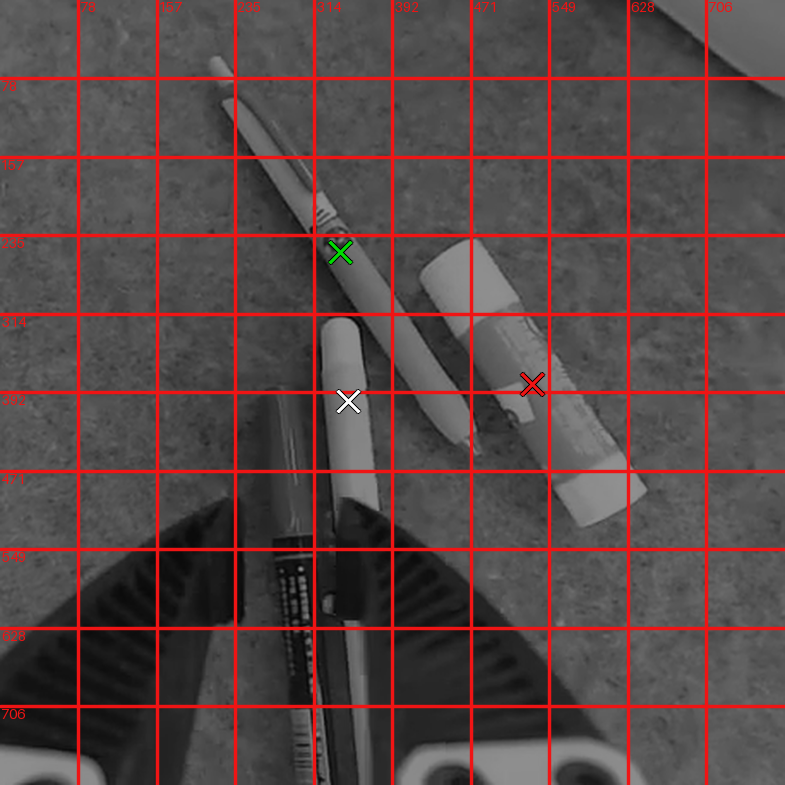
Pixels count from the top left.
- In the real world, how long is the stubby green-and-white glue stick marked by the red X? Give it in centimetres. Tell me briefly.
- 8.0 cm or so.
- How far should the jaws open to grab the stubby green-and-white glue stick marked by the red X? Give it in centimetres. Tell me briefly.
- 1.9 cm wide.
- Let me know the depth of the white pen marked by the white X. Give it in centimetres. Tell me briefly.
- Around 20.6 cm.
